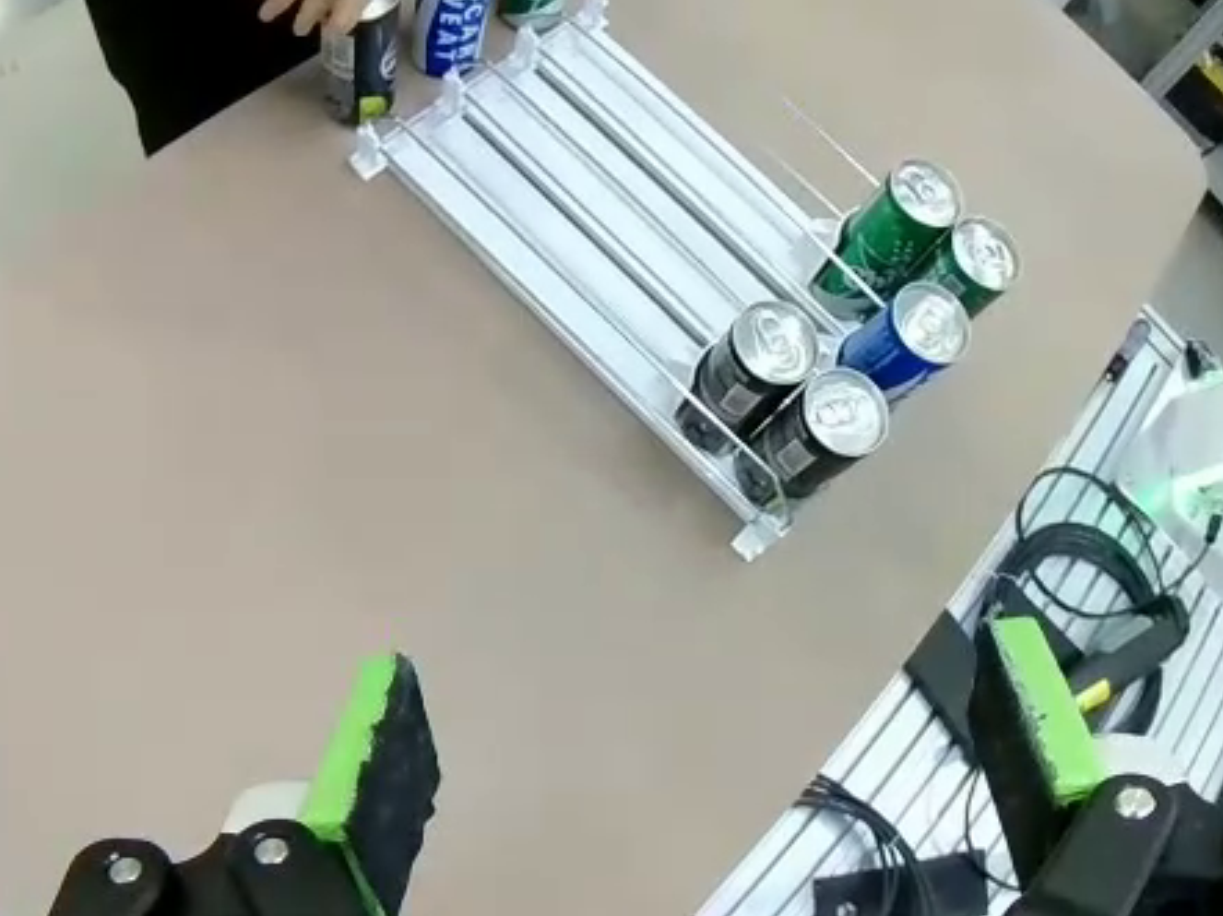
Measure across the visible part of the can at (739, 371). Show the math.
Physical size ≈ 4.9 cm
Endpoints: (712, 346), (776, 406)
Apparent size = sqrt((776 - 712)^2 + (406 - 346)^2) = 88 px
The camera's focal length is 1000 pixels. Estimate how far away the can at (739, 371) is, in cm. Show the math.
Distance = focal length * physical size / apparent size = 1000 * 4.9 / 88 = 55.7 cm
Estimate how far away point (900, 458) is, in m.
0.682
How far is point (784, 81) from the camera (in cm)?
80.0
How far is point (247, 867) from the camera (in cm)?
9.3
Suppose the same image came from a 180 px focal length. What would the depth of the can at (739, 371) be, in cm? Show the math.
Distance = focal length * physical size / apparent size = 180 * 4.9 / 88 = 10.0 cm
